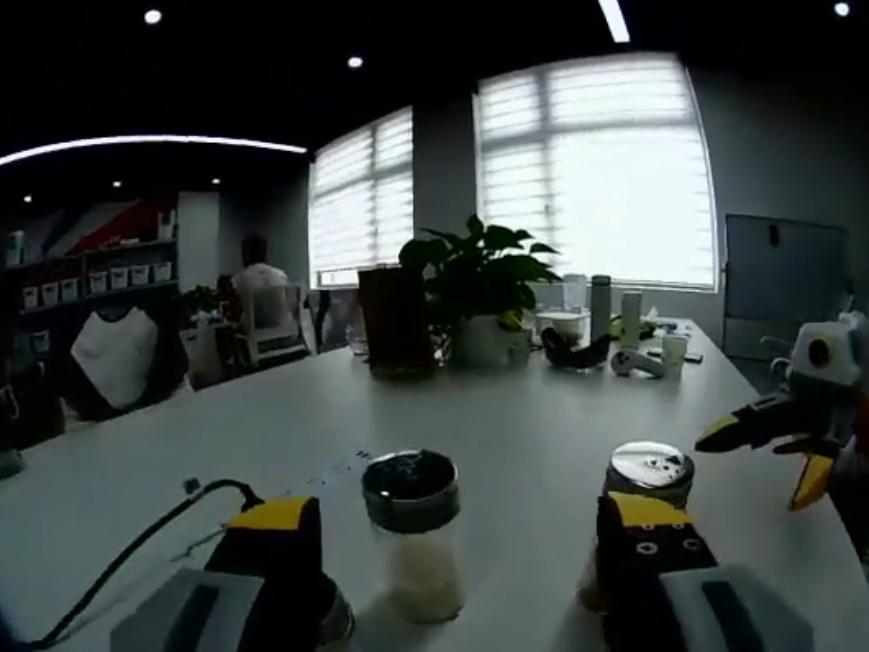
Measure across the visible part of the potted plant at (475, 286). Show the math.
Real size ≈ 33.4 cm
Opposite edges: (407, 243), (521, 315)
Size in the image = √((521 - 407)² + (315 - 243)²) = 135 px
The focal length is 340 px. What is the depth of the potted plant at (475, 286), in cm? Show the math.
Depth = focal length · real size / size in the image = 340 · 33.4 / 135 = 84.1 cm
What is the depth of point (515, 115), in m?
2.21
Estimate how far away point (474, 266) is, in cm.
78.3
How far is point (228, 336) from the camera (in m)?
2.33
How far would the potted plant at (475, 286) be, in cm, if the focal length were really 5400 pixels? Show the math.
Depth = focal length · real size / size in the image = 5400 · 33.4 / 135 = 1336.0 cm
